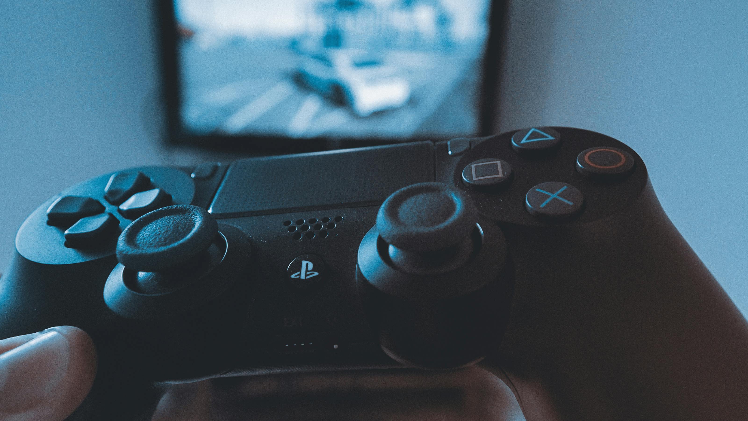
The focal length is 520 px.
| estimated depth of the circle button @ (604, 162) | 0.107 m |
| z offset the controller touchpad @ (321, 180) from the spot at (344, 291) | 0.029 m |
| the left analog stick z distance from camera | 0.098 m |
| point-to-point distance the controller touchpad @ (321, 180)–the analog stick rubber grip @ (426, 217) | 0.051 m |
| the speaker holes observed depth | 0.117 m |
